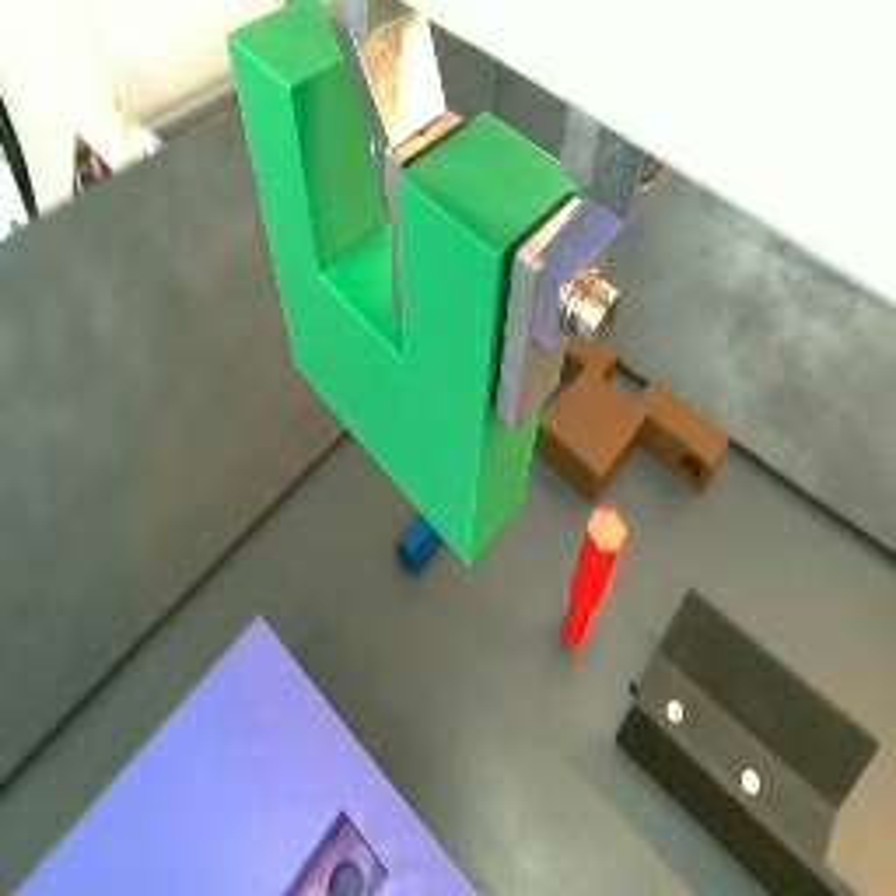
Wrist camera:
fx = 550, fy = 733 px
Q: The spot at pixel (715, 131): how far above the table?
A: ~32.8 centimetres
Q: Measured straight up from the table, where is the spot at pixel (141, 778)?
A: ~5.5 centimetres
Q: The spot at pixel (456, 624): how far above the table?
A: ~0.0 centimetres
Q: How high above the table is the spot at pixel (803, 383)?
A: ~5.6 centimetres
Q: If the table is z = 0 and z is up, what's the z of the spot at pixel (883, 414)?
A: ~6.4 centimetres
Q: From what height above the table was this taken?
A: ~36.0 centimetres
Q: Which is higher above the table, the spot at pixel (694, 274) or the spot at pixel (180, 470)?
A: the spot at pixel (694, 274)
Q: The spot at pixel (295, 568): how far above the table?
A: ~0.0 centimetres
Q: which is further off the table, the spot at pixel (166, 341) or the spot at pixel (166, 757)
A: the spot at pixel (166, 341)
